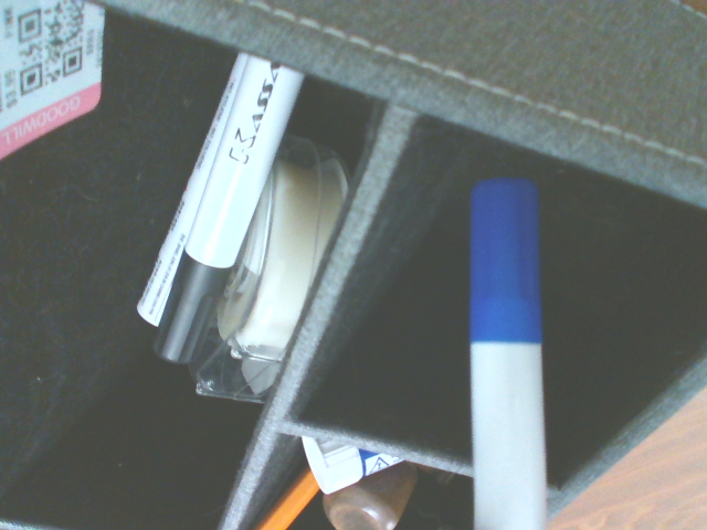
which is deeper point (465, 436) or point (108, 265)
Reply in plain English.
Of point (465, 436) and point (108, 265), the camera is farther from point (108, 265).

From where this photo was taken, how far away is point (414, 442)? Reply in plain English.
Seen from the camera, point (414, 442) lies at a depth of 5.8 inches.

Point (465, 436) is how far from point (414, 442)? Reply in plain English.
From point (414, 442) to point (465, 436) it is 0.5 inches.

